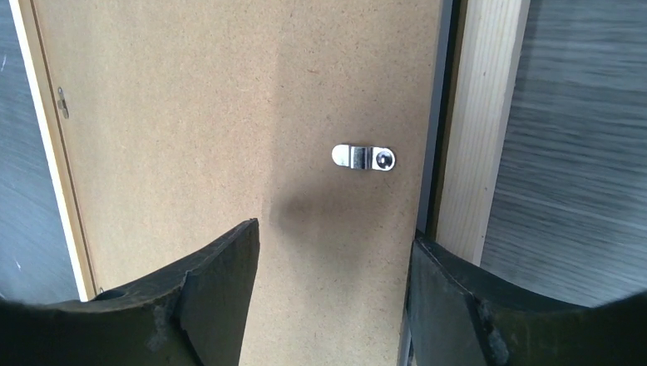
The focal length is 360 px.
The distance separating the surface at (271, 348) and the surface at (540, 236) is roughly 14.5 centimetres.
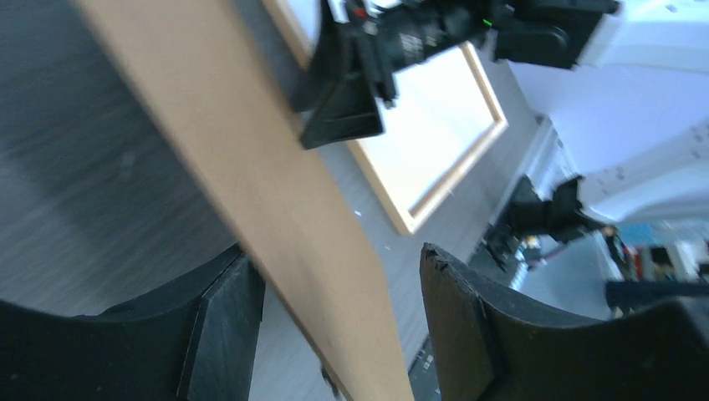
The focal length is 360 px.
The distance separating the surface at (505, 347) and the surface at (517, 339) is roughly 0.6 centimetres.
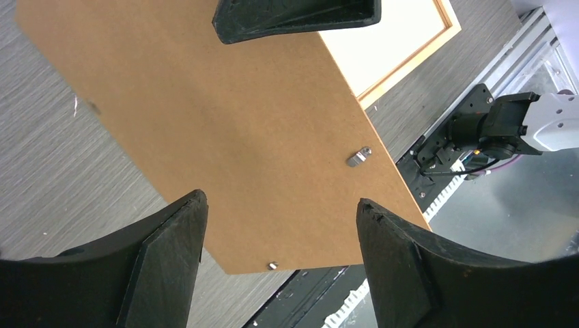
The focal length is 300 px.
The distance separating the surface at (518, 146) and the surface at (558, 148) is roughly 4.2 centimetres.
